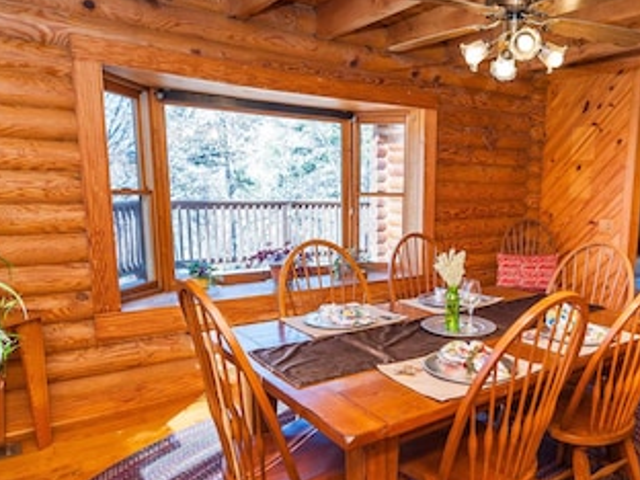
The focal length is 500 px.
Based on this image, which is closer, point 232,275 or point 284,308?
point 284,308

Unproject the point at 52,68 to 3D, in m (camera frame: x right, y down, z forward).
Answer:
(-1.29, -0.85, 2.91)

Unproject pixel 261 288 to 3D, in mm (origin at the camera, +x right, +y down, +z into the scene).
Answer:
(-392, 379, 3935)

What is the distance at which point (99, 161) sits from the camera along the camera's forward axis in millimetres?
3030

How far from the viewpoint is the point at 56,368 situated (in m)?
3.10

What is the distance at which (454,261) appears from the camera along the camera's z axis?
1958 mm

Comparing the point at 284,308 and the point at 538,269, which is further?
the point at 538,269

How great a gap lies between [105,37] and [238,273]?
185cm

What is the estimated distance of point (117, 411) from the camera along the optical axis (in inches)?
127

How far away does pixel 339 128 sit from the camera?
4213mm

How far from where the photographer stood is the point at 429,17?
3354 mm

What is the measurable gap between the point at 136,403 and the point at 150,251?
1022mm

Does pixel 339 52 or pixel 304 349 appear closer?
pixel 304 349

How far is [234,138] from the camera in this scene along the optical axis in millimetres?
4346

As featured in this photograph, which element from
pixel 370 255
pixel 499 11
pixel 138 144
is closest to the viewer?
pixel 499 11

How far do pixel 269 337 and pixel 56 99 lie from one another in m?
1.77

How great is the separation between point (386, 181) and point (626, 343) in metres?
2.74

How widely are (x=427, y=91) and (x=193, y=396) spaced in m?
2.78

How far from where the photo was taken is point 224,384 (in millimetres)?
1513

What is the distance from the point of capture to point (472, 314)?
231 centimetres

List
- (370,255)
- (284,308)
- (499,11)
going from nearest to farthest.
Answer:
1. (499,11)
2. (284,308)
3. (370,255)

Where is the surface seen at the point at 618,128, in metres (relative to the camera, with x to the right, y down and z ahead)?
(2.51, -0.94, 3.86)

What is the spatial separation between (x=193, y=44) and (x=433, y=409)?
263 centimetres
